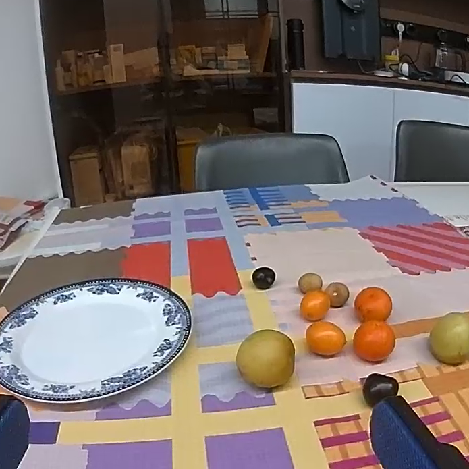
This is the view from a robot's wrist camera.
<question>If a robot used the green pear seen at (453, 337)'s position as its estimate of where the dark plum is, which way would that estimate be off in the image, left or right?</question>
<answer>Right.</answer>
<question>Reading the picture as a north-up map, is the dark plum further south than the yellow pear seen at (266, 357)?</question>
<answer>No.</answer>
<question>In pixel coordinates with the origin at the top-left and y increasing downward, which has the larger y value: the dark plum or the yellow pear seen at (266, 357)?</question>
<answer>The yellow pear.</answer>
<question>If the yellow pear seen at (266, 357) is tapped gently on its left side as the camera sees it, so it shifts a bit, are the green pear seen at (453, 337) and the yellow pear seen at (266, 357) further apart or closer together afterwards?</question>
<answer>Closer together.</answer>
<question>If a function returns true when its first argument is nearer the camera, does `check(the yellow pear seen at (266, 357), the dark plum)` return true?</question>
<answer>Yes.</answer>
